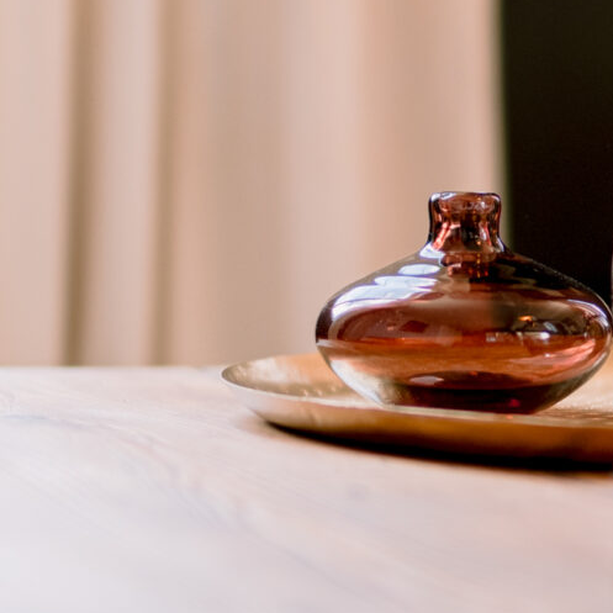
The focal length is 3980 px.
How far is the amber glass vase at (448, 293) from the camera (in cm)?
150.9
